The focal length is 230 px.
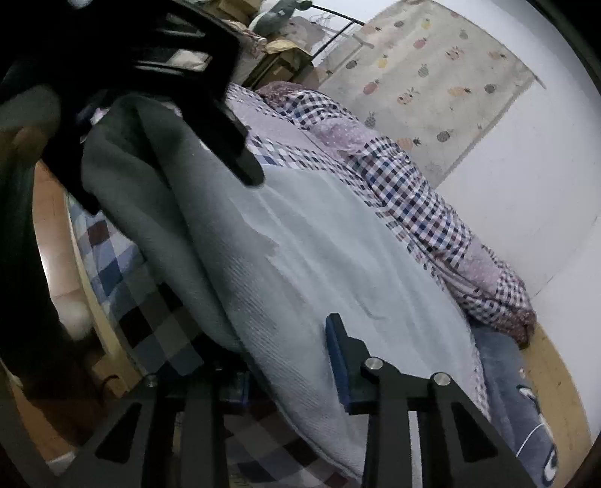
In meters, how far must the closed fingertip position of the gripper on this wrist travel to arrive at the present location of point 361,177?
0.957

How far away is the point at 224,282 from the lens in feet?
0.275

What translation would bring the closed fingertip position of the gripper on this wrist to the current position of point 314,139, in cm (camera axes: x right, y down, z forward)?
(8.0, -56.2, 79.6)

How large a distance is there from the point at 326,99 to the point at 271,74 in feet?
1.859

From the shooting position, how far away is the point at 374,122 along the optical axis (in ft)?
4.255

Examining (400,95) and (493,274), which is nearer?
(493,274)

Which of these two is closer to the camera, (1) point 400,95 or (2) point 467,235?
(2) point 467,235

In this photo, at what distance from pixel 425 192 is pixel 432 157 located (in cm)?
50.3

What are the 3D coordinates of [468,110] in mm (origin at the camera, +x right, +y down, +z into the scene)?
(1126, -968, 959)

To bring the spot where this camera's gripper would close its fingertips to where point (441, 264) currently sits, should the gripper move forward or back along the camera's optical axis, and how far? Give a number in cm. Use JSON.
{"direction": "forward", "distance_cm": 77.2}

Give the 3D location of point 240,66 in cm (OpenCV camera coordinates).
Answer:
(-33.9, -116.5, 101.4)

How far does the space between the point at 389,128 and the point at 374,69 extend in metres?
0.495

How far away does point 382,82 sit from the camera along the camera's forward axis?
1.169m

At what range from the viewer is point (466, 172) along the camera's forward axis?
1103 mm

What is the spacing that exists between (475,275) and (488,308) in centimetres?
19.5

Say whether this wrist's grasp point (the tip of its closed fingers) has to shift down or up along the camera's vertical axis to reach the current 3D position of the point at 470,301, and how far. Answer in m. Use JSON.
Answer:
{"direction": "down", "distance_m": 0.167}

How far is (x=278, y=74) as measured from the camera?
1.191 m

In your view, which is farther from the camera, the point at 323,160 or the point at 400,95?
the point at 400,95

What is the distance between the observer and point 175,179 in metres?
0.081

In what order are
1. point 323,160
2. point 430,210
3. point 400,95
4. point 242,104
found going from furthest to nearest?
point 400,95 > point 430,210 > point 323,160 > point 242,104

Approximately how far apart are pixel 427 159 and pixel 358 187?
767 millimetres

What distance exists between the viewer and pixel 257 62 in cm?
105.7

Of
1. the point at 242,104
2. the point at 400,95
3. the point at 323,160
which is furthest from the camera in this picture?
the point at 400,95

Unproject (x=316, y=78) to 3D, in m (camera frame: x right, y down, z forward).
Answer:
(0.149, -1.348, 1.341)

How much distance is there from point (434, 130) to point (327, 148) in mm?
846

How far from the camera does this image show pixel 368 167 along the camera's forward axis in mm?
929

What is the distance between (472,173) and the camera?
1.083 metres
